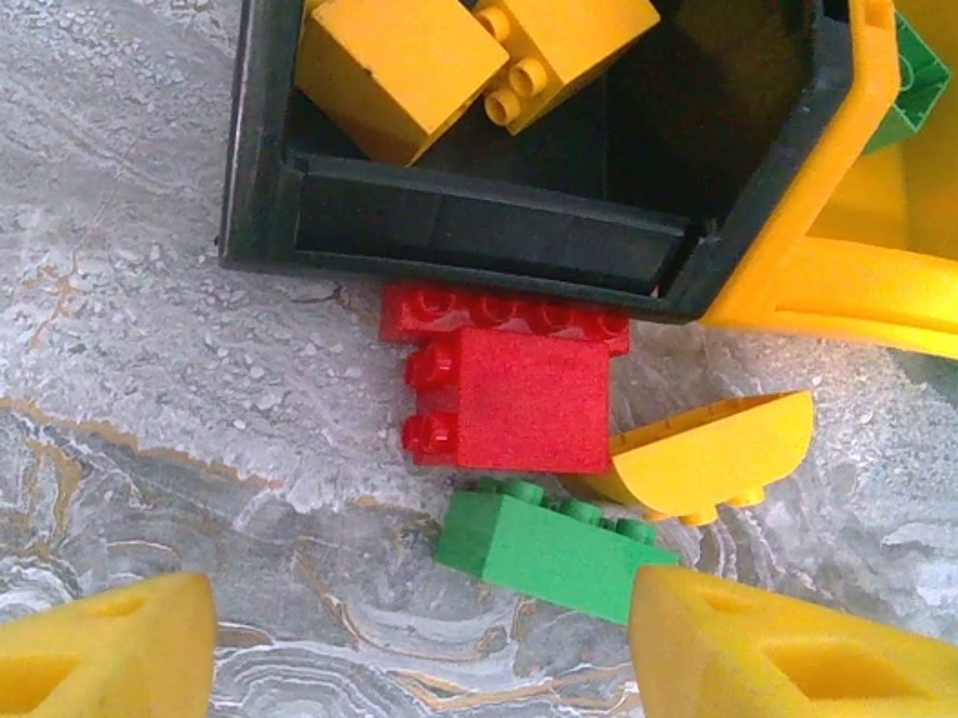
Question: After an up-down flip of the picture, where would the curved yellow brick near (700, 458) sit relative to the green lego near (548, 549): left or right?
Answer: right

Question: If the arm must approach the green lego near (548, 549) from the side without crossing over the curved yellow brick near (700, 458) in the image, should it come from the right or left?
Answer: left

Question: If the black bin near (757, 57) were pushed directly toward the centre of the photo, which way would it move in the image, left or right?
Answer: left

